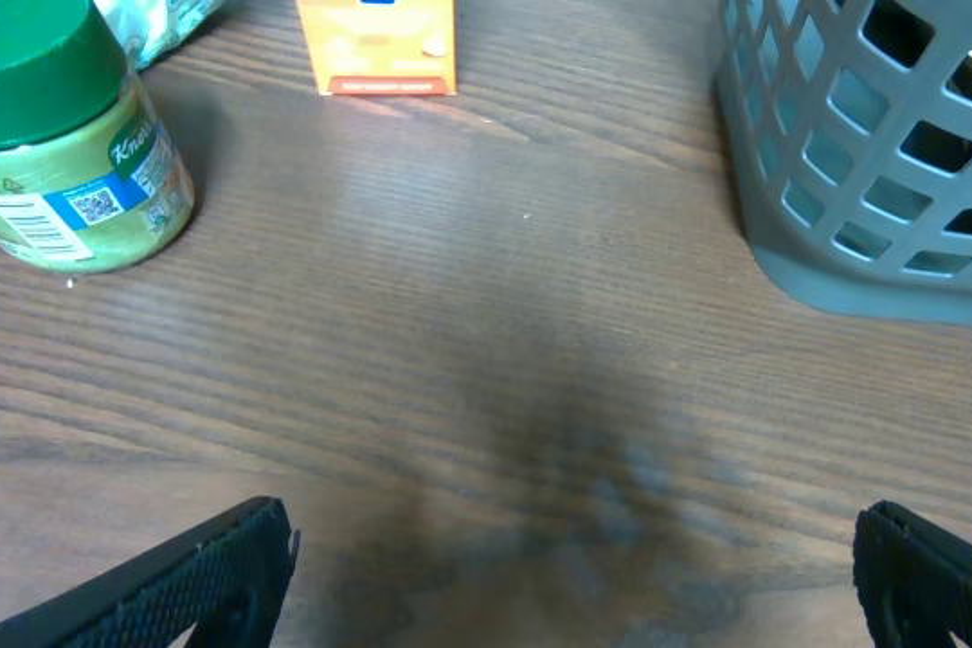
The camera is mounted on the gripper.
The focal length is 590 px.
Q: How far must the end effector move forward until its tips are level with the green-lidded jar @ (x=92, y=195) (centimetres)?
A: 12.0 cm
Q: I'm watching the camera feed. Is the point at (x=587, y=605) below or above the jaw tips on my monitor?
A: below
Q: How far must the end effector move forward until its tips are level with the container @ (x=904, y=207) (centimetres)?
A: 14.1 cm
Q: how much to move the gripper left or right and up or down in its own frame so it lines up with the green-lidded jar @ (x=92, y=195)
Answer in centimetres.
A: left by 15.8 cm; up by 2.7 cm
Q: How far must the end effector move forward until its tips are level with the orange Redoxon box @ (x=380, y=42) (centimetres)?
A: 23.0 cm
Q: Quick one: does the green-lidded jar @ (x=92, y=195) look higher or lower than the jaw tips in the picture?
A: higher
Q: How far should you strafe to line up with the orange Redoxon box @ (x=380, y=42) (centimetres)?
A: left by 8.9 cm
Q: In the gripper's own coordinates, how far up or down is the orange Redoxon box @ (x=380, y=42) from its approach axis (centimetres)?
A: up by 7.1 cm
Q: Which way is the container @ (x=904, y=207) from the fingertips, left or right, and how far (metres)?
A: right by 0.123 m
